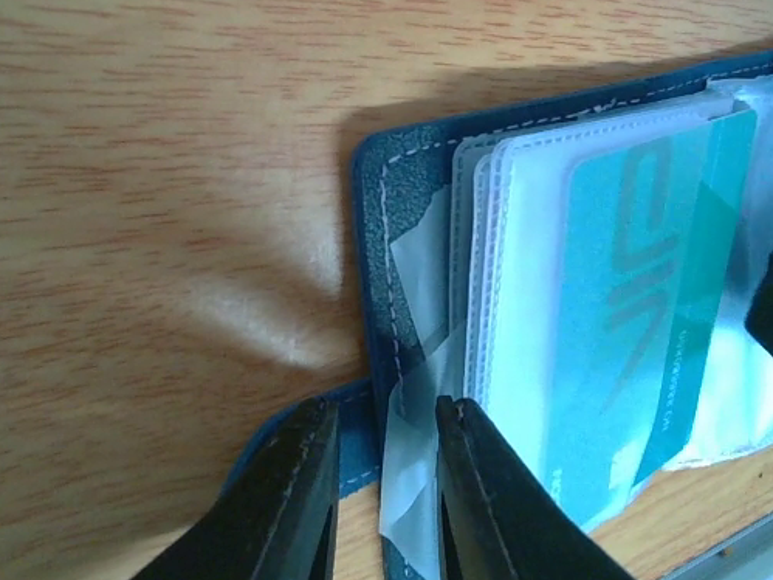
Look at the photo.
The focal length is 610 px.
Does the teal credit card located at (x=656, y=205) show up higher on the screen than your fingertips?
yes
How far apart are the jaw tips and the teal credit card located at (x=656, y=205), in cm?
6.0
